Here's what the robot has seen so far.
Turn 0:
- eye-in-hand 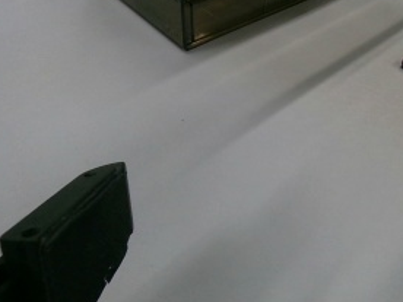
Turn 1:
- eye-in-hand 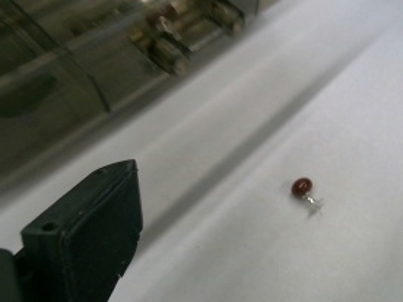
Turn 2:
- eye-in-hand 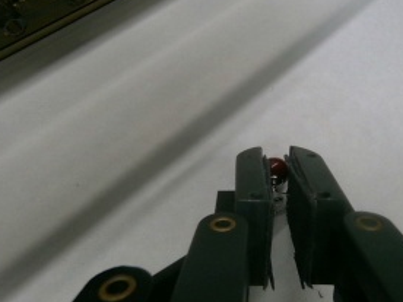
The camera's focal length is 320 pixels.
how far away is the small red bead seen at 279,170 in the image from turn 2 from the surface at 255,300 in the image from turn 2 4.2 cm.
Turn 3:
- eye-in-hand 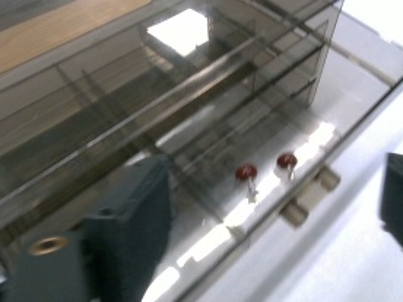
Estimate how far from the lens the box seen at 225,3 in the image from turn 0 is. 22.8 cm.
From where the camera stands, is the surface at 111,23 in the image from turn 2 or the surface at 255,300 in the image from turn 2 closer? The surface at 255,300 in the image from turn 2.
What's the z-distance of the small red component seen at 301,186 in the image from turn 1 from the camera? 15.6 cm.
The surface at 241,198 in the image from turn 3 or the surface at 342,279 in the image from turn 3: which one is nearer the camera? The surface at 342,279 in the image from turn 3.
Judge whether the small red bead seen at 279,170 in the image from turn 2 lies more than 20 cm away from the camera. No.
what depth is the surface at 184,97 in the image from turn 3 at 15.2 cm.
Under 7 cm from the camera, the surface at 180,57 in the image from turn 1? No.
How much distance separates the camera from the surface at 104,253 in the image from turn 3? 7.1 cm.
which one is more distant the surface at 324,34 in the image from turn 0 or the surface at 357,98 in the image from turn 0 The surface at 324,34 in the image from turn 0.
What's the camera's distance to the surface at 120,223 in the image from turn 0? 8.5 cm.
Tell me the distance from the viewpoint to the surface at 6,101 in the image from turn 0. 20.5 cm.
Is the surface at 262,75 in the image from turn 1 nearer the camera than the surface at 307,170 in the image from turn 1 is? No.
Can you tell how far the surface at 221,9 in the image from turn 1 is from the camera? 10.3 cm.
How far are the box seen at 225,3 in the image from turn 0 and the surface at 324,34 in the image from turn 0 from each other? 8.9 cm.
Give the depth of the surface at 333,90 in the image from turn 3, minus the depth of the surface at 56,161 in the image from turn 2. 16.7 cm.
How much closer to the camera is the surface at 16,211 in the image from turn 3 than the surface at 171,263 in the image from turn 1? 2.3 cm.
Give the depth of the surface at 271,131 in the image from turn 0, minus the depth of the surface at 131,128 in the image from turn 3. 4.1 cm.
